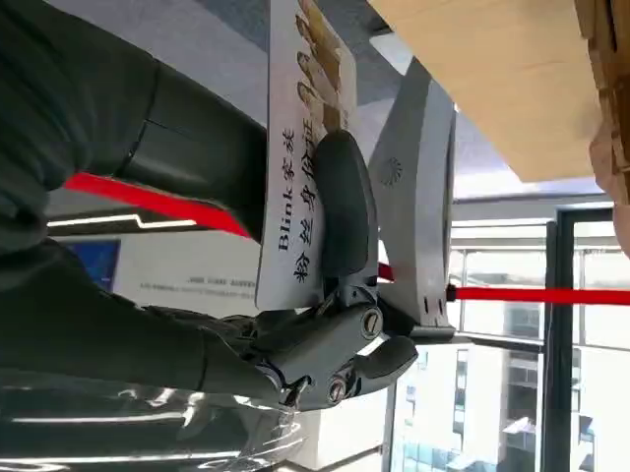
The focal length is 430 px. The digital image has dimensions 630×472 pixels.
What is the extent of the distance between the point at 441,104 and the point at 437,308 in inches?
26.45

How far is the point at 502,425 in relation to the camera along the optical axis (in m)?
3.231

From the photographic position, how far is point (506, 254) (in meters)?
3.494

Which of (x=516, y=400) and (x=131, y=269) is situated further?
(x=131, y=269)

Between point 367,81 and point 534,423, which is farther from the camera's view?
point 534,423

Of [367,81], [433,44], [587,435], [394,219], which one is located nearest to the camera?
[433,44]

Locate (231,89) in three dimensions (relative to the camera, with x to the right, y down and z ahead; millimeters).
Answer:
(-389, -689, 2036)

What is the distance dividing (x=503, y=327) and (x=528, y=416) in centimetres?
68.3

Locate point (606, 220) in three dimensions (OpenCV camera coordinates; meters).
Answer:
(2.274, -0.120, 3.156)

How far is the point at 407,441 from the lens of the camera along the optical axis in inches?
144.92

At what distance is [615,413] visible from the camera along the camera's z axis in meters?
2.845

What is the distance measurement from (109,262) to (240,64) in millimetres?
4144

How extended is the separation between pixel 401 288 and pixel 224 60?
3.933ft

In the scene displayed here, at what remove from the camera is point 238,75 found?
1.884 meters

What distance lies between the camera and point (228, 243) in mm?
4040

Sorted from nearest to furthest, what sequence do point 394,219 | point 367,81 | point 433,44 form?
point 433,44 < point 394,219 < point 367,81

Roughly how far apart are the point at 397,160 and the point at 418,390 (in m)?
2.936

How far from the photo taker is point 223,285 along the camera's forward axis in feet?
12.983

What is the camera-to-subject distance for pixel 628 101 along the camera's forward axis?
0.207 meters

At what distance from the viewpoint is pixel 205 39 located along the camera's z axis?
1651 millimetres

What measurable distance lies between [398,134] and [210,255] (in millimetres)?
3116

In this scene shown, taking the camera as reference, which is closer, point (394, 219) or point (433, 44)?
point (433, 44)

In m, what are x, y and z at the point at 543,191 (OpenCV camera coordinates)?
(1.697, -0.334, 3.045)
